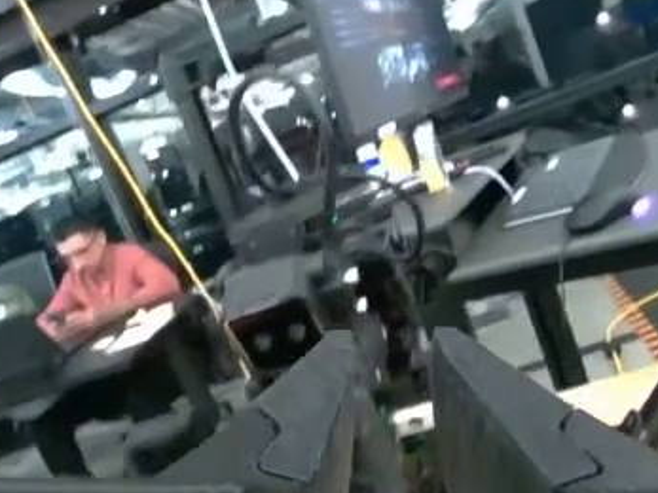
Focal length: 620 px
Which object has the greater depth, pixel (x=347, y=395) or pixel (x=196, y=431)? pixel (x=196, y=431)
How far from the camera would you say pixel (x=69, y=237) is in meters? approximately 2.60 m
Can you tell me which is farther away, pixel (x=416, y=124) or pixel (x=76, y=14)? pixel (x=76, y=14)
How far apart are pixel (x=196, y=431) and pixel (x=416, y=124) in real space, point to point in meters? approximately 1.56 m
